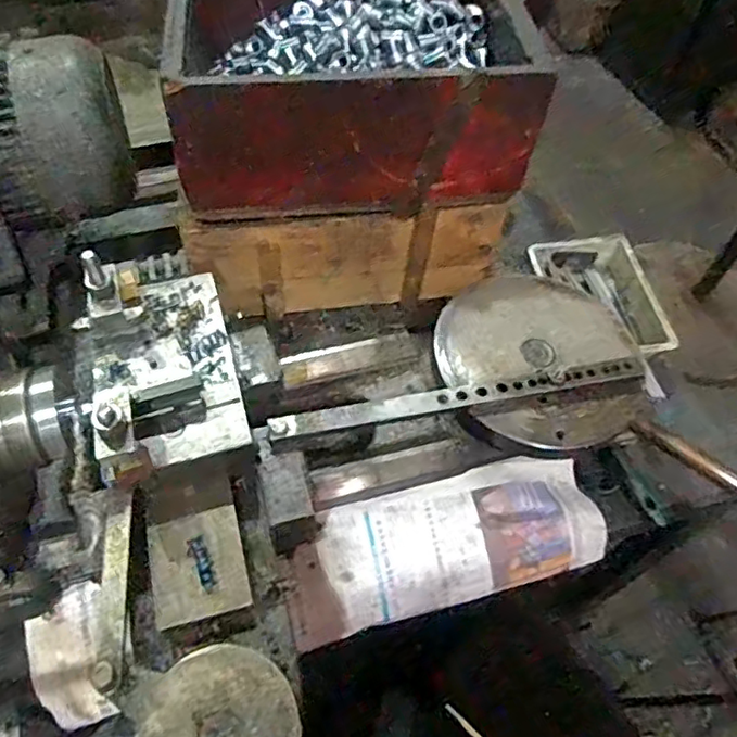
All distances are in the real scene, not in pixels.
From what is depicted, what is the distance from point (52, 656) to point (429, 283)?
55.5 cm

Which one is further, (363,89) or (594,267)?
(594,267)

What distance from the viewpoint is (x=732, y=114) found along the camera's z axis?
2.247 meters

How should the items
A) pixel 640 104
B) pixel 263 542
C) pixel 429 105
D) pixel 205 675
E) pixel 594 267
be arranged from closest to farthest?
pixel 205 675
pixel 263 542
pixel 429 105
pixel 594 267
pixel 640 104

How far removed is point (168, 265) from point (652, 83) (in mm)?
2381

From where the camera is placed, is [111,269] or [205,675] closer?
[205,675]

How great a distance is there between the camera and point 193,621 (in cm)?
45.6

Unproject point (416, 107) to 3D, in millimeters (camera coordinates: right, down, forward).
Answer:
(41, -233, 562)

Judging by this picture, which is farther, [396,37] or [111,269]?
[396,37]

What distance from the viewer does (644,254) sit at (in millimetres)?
1773

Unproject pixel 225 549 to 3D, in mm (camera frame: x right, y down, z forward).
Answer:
(-107, 132, 475)

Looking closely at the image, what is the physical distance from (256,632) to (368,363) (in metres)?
0.263

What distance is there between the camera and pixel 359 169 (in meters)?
0.615

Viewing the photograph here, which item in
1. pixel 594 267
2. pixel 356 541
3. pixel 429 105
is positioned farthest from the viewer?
pixel 594 267

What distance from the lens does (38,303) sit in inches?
27.25

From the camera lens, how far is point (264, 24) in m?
0.678

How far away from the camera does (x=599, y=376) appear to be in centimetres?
59.0

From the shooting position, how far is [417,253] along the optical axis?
737mm

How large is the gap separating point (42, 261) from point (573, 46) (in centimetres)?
251.3

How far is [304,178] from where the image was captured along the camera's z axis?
0.612 metres

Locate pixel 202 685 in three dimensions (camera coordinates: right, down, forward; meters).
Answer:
(-0.108, 0.202, 0.420)

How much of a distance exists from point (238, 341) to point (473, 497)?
0.889ft

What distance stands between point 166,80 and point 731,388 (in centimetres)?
156.8
